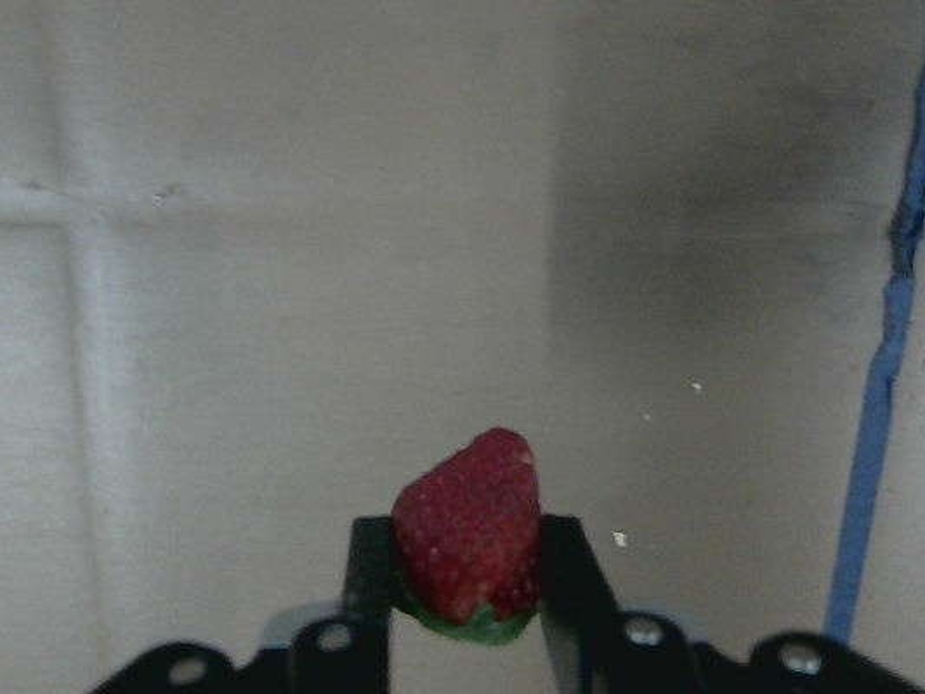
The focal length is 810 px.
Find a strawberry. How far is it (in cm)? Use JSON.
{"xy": [465, 521], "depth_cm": 14.0}
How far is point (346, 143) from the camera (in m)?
0.220
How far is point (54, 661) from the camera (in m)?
0.257
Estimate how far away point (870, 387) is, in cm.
24.6
